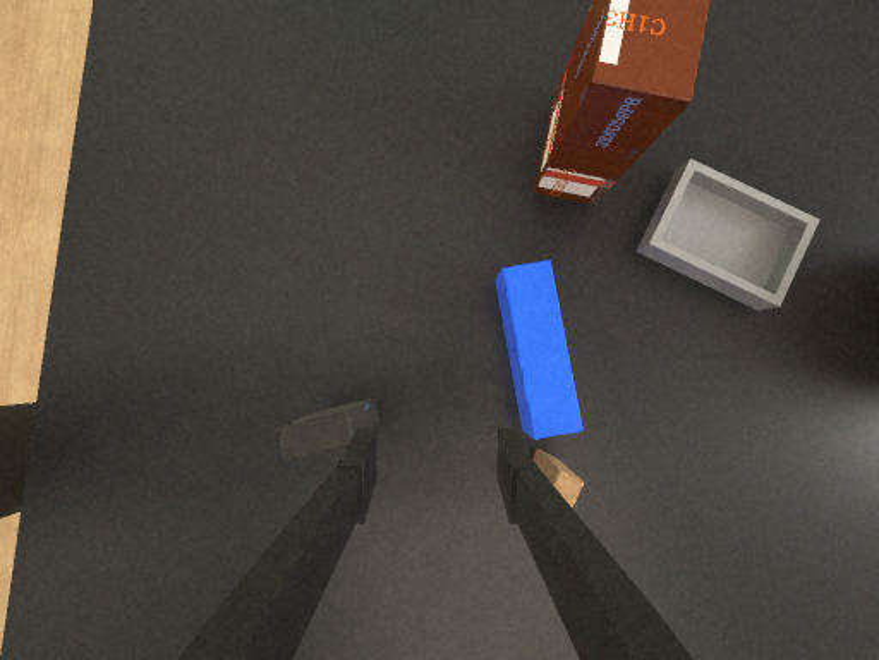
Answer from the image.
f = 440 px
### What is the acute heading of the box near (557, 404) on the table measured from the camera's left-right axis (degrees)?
80

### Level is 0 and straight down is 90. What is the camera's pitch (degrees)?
86

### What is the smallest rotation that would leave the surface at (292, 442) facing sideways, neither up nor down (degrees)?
90

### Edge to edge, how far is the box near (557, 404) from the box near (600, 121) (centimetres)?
4.9

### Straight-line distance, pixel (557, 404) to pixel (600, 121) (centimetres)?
13.4

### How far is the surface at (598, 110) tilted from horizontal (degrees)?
90

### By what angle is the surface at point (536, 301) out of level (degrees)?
0

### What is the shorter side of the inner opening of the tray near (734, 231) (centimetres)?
4.6

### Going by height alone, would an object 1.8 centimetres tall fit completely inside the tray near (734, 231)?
no

